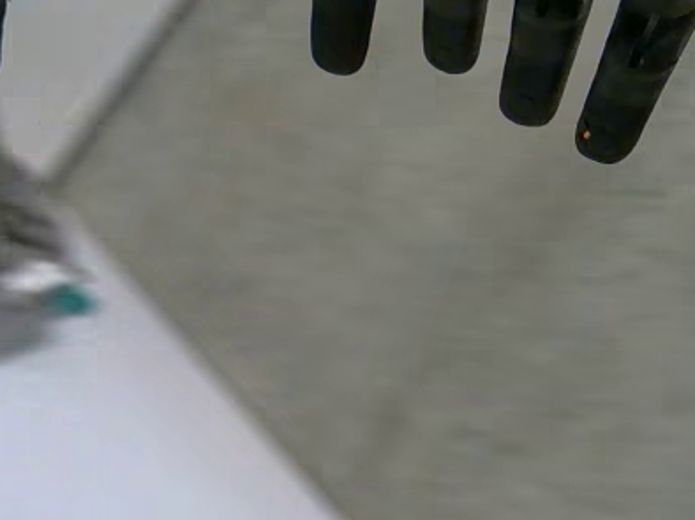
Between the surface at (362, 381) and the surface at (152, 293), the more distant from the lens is the surface at (152, 293).
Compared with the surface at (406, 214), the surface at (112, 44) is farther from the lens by 7.3 inches.
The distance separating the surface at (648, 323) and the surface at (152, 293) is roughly 21.8 inches.
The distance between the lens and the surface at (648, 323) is 24.0 inches.
